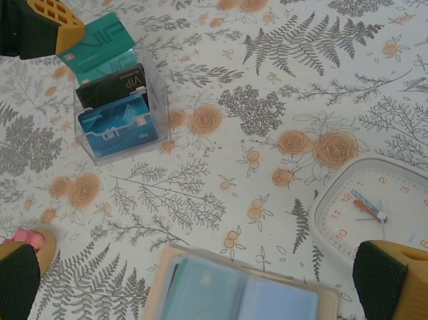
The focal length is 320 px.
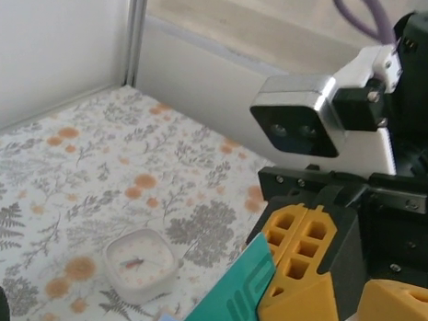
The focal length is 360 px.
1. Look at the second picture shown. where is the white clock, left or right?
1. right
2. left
2
